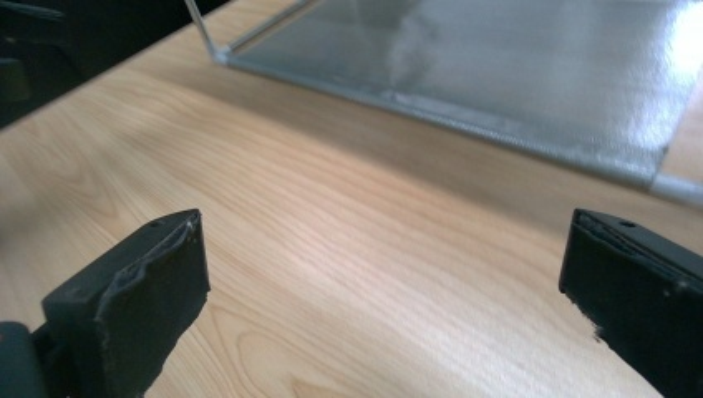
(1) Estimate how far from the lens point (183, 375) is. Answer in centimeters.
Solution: 19.3 centimeters
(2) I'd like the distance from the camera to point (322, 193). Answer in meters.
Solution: 0.261 meters
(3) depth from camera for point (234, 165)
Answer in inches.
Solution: 11.9 inches
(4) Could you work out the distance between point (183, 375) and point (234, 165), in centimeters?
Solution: 16.7 centimeters
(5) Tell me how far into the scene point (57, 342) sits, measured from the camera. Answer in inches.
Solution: 2.0 inches
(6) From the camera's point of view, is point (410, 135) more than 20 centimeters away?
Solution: yes
